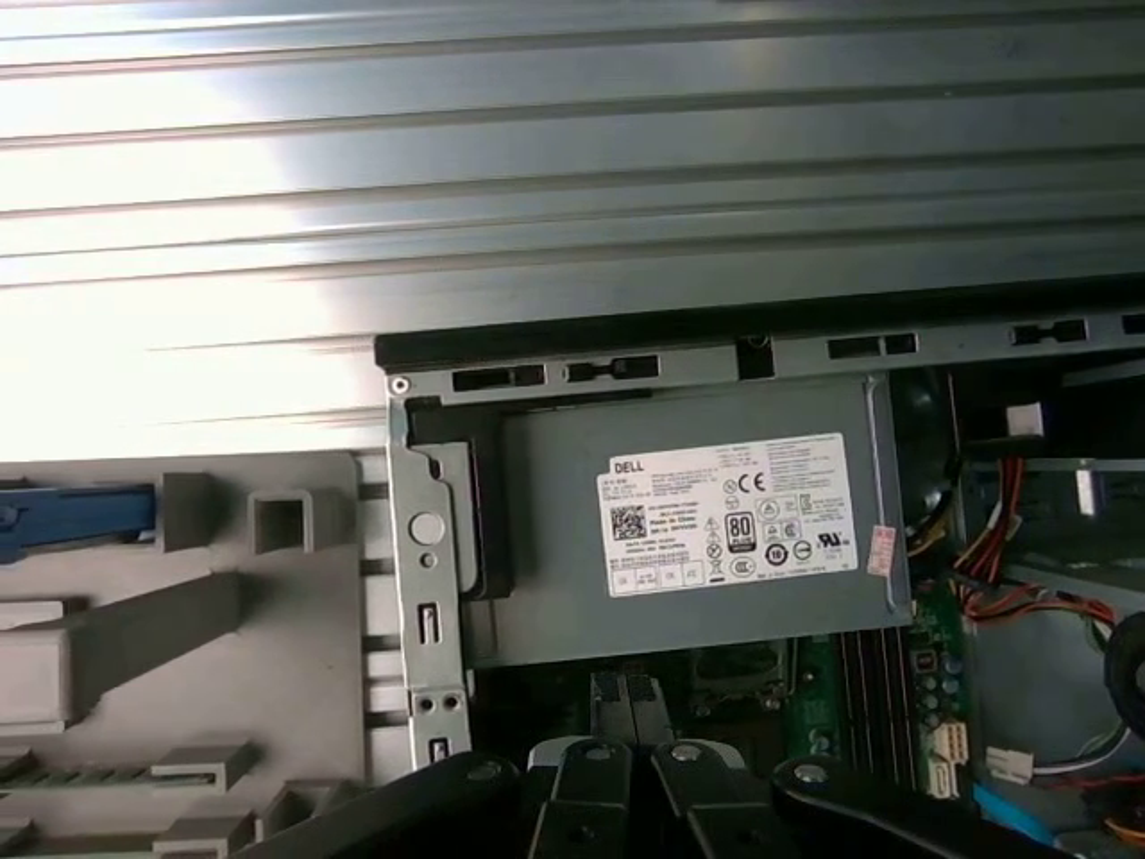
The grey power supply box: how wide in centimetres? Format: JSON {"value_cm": 7.9}
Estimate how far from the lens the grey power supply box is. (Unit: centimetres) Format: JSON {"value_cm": 21.8}
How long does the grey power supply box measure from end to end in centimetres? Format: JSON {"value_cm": 12.0}
